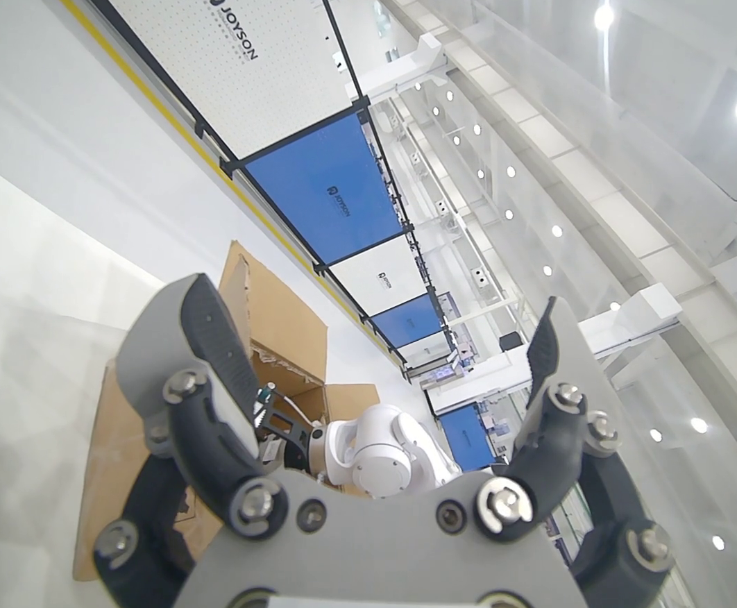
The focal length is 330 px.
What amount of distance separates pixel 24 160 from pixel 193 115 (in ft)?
4.473

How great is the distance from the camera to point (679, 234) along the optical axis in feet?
15.587

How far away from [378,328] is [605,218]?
423.5cm

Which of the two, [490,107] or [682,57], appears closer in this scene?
[682,57]

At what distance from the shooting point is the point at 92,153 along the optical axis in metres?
1.327

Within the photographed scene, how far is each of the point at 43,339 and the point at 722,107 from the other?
243.62 inches

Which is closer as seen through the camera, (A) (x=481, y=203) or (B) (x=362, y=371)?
(B) (x=362, y=371)

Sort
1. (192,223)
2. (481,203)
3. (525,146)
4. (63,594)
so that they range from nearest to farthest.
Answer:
(63,594) < (192,223) < (525,146) < (481,203)

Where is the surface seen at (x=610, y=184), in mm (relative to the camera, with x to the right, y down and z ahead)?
(4242, -2093, 5412)

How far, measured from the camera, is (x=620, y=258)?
545.1cm

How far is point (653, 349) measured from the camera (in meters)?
5.429

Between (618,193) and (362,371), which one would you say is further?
(618,193)

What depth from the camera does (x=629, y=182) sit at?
5185 mm

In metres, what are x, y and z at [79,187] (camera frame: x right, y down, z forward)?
(-1.091, -0.434, 1.209)

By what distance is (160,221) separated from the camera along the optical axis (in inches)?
62.60

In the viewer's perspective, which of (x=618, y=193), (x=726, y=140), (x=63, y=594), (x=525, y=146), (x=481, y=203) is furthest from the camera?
(x=481, y=203)

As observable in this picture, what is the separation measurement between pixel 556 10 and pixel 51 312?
746.4 centimetres

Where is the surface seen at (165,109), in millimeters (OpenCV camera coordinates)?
(-1272, -1210, 1979)

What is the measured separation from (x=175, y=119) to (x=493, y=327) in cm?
681.2

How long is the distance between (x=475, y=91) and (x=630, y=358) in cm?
637.9

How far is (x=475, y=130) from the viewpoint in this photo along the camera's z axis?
24.687ft

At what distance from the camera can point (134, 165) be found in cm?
155.1

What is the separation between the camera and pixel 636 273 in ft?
17.243
